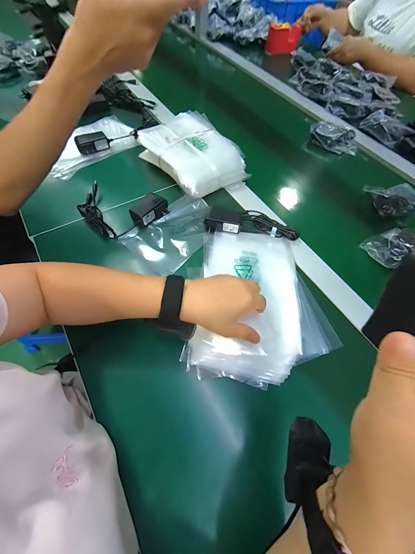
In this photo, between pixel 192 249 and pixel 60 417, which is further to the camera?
pixel 192 249

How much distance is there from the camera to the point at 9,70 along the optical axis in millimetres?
701

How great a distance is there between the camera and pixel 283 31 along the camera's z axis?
3.039 feet

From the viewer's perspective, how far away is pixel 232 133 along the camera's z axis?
2.977ft

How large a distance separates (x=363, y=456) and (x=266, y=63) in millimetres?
1394

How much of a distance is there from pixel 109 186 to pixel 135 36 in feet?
1.054

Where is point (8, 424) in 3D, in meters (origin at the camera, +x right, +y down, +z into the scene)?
(-0.143, 0.106, 0.163)

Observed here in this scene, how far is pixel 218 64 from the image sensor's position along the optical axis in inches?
42.45

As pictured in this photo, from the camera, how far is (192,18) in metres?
1.000

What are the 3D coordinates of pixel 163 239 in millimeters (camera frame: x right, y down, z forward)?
(-86, -74, 446)

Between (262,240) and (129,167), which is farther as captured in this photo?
(129,167)

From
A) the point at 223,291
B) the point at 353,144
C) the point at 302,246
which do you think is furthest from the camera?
the point at 353,144

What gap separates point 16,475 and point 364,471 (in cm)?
22.6

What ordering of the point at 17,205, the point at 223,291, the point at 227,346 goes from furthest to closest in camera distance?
1. the point at 17,205
2. the point at 227,346
3. the point at 223,291

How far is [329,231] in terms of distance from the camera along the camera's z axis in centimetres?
115.3

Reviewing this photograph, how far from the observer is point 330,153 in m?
0.661

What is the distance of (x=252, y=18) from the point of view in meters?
0.997

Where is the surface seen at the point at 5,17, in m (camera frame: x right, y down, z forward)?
(-0.513, -0.659, 0.579)

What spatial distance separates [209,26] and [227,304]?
132.4cm

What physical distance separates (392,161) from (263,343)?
0.688 m

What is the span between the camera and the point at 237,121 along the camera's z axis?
0.874m

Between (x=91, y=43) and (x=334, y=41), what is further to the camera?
(x=334, y=41)

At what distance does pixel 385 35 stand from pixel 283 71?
0.378 meters
